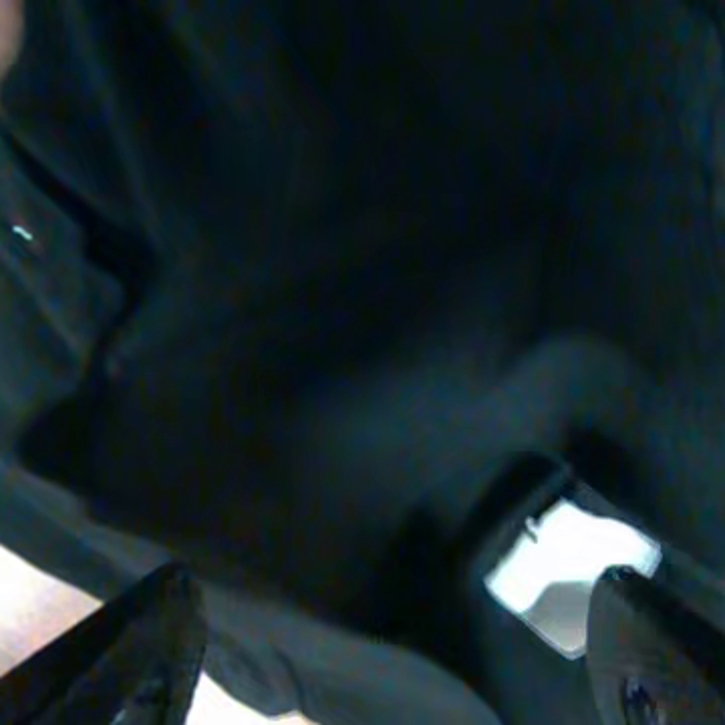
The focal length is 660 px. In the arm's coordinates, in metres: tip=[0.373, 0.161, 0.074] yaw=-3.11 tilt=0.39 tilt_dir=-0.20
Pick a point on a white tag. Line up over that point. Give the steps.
White tag: at (574, 542)
Going straight down, the gripper lands at: (470, 470)
Offset right in the picture ≈ 0.020 m
Offset up in the picture ≈ -0.018 m
Picture right, in the arm's axes = (cos(yaw), sin(yaw)) = (cos(-3.11), sin(-3.11)) = (-1.000, -0.032)
Picture up, in the arm's axes = (-sin(yaw), cos(yaw)) = (0.032, -1.000)
Move = offset right * picture right + offset up * picture up = 0.020 * (-1.000, -0.032) + (-0.018) * (0.032, -1.000) = (-0.021, 0.017) m
Goal = tip + move = (0.373, 0.161) + (-0.021, 0.017) = (0.352, 0.178) m
Length of the move = sqrt((-0.021)^2 + 0.017^2) = 0.027 m
Lined up before the move (within 0.02 m)? 0.027 >= 0.02, so no
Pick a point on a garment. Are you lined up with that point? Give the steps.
Garment: at (401, 240)
Going straight down, the gripper lands at: (470, 470)
Offset right in the picture ≈ -0.016 m
Offset up in the picture ≈ 0.046 m
Picture right, in the arm's axes = (cos(yaw), sin(yaw)) = (cos(-3.11), sin(-3.11)) = (-1.000, -0.032)
Picture up, in the arm's axes = (-sin(yaw), cos(yaw)) = (0.032, -1.000)
Move = offset right * picture right + offset up * picture up = -0.016 * (-1.000, -0.032) + 0.046 * (0.032, -1.000) = (0.017, -0.045) m
Goal = tip + move = (0.373, 0.161) + (0.017, -0.045) = (0.390, 0.116) m
Length of the move = sqrt(0.017^2 + (-0.045)^2) = 0.048 m
Lined up (within 0.02 m)? 0.048 >= 0.02, so no
